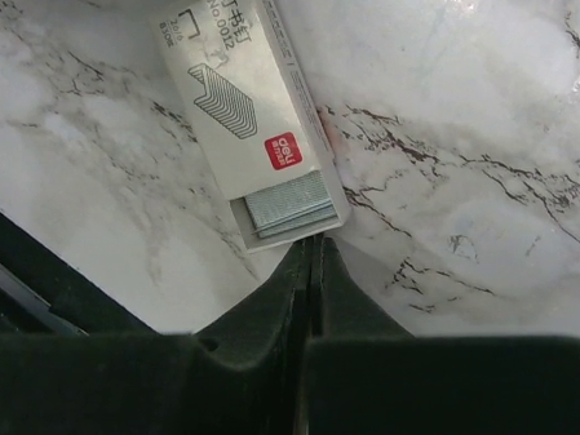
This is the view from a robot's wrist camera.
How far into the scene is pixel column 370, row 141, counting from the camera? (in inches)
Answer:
5.6
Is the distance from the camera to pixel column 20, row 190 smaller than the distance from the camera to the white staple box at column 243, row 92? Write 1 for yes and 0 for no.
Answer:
0
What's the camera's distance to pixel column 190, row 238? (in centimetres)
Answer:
16.7
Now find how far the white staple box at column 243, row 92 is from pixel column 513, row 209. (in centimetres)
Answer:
7.9
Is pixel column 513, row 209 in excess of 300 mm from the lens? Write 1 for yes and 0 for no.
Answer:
0
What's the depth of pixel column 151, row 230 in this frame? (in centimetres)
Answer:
17.1
